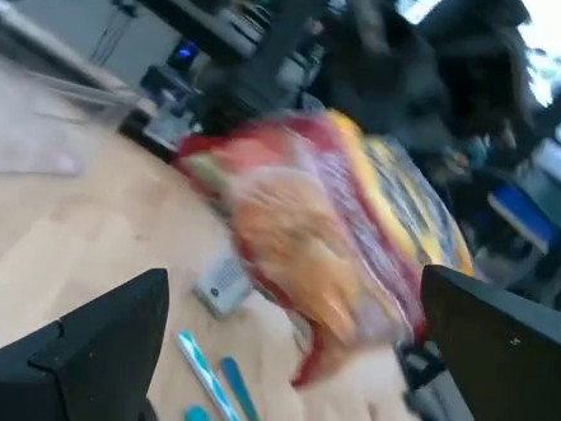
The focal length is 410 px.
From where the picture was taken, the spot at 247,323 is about 41.6 centimeters away.
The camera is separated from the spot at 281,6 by 53.9 centimeters.
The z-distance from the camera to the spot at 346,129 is 20.3 centimeters.
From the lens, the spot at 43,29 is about 60.5 centimeters away.
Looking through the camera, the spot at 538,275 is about 71.6 centimeters away.
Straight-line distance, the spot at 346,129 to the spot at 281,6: 40.8 centimeters.
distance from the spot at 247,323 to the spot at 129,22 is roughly 84.9 centimeters
